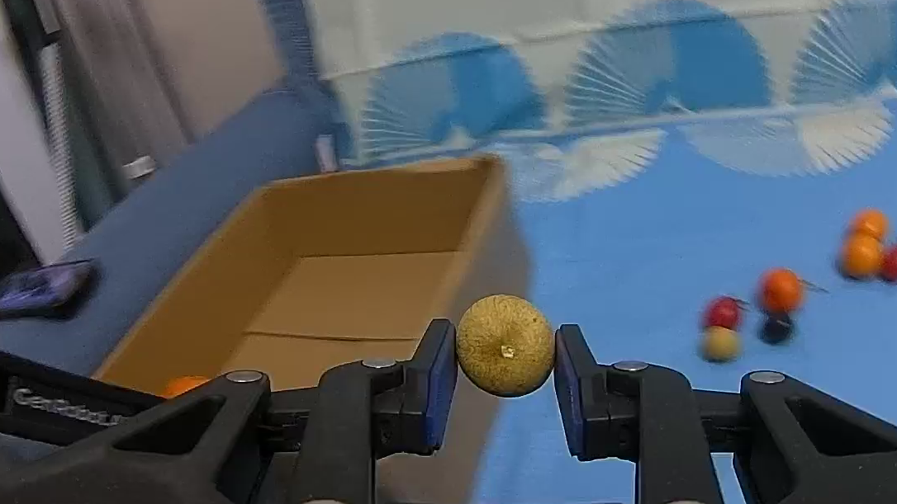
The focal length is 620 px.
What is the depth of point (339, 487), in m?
0.063
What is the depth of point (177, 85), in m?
1.159
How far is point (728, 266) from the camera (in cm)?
53.7
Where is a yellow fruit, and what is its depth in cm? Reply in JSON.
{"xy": [505, 343], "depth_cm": 13.4}
